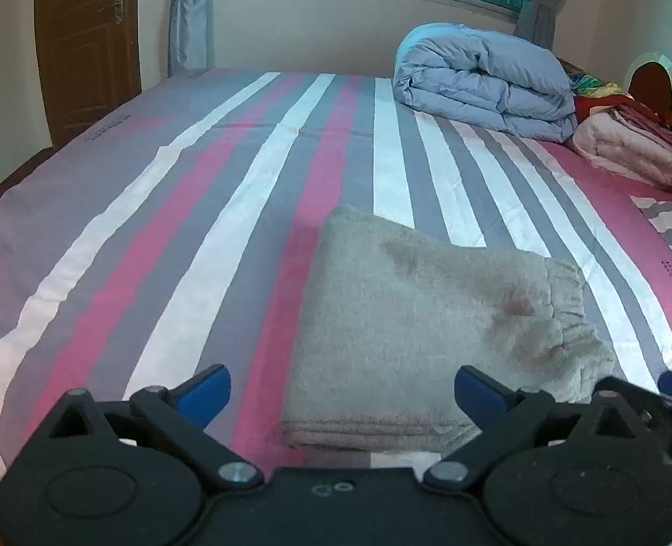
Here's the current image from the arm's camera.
Prompt: Which sits in front relative to the camera, pixel (x=440, y=13) or pixel (x=257, y=188)?
Response: pixel (x=257, y=188)

Prompt: What's the z-distance of the bed near (x=170, y=227) from the camera in cm?
Response: 38.6

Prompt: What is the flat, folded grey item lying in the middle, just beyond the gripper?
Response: It is a folded piece of grey cloth, like a towel or blanket.

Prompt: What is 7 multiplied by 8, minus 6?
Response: 50

Prompt: Please determine how far apart the bed near (x=170, y=227) and pixel (x=326, y=110) are. Report lengths in cm.
Response: 53.7

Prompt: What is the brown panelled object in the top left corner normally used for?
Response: It is used to enter or leave the room and to close it off.

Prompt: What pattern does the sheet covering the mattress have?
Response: Stripes

